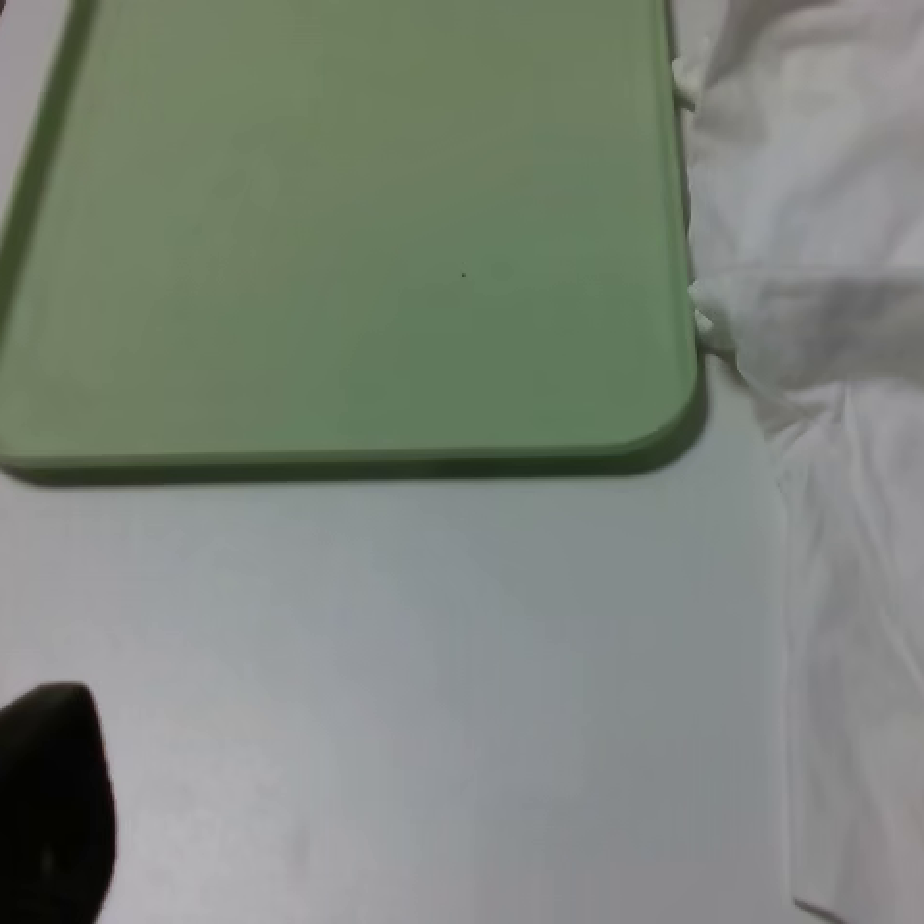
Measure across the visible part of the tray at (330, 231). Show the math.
Actual size ≈ 25.9 cm
Opposite edges: (0, 237), (681, 220)
Size in pixels = √((681 - 0)² + (237 - 220)²) = 681 px
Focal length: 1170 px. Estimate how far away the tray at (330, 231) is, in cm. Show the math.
Distance = focal length × actual size / size in pixels = 1170 × 25.9 / 681 = 44.5 cm
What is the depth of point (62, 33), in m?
0.506
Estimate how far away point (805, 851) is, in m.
0.332
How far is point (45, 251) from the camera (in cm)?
44.9
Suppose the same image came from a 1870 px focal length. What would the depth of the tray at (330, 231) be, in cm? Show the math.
Distance = focal length × actual size / size in pixels = 1870 × 25.9 / 681 = 71.1 cm
